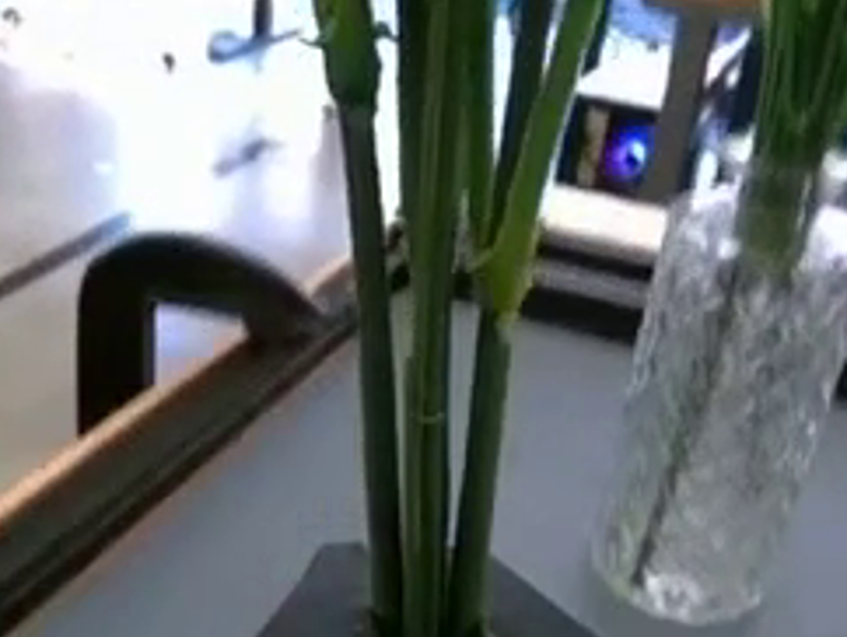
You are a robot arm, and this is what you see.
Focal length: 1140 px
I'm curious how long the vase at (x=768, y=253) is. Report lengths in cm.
12.9 cm
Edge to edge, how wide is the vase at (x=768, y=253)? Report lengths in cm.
5.2 cm
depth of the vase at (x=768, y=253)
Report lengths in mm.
287 mm
